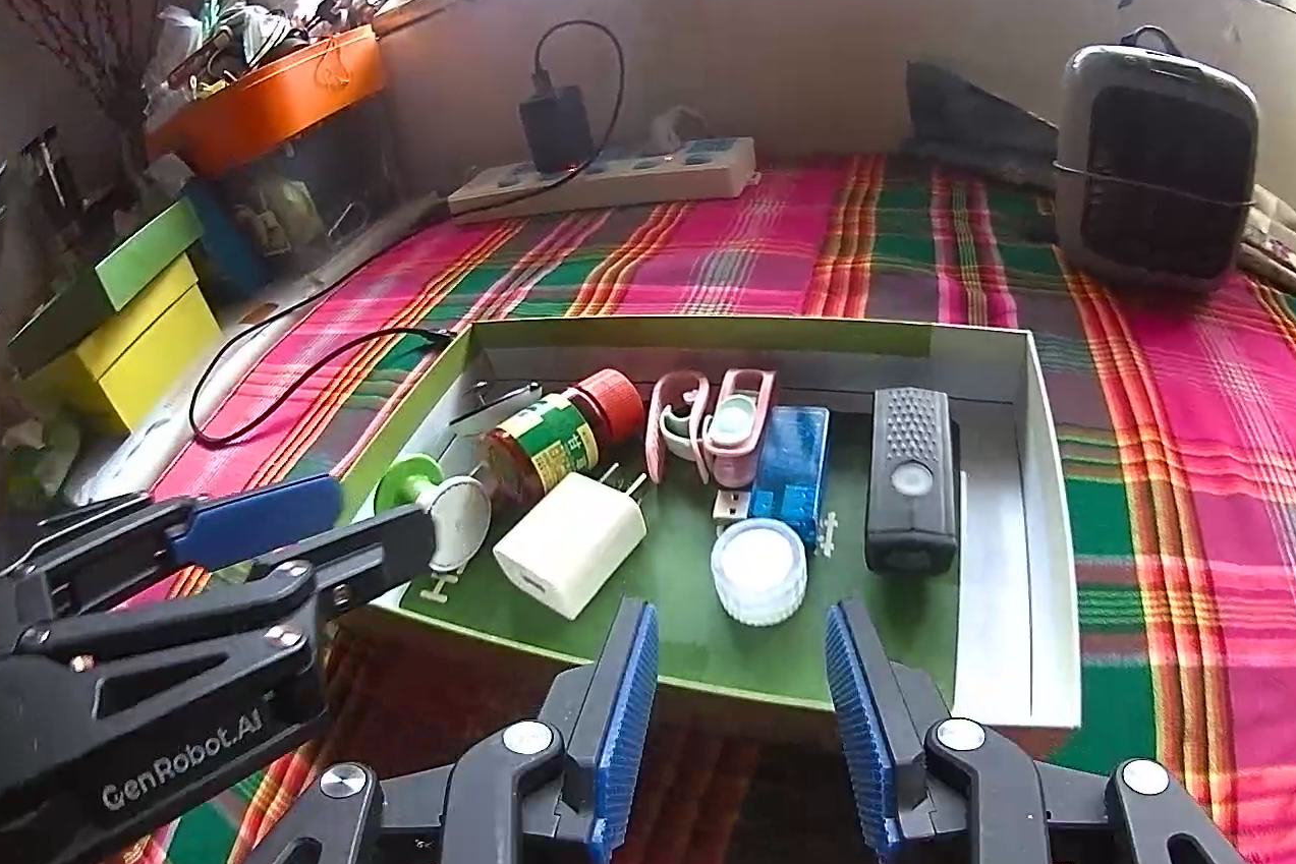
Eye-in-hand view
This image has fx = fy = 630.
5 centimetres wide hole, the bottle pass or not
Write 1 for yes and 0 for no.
1
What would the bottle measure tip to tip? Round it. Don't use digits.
six centimetres
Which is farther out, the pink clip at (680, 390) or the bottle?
the pink clip
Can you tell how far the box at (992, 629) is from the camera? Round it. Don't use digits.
seventeen centimetres
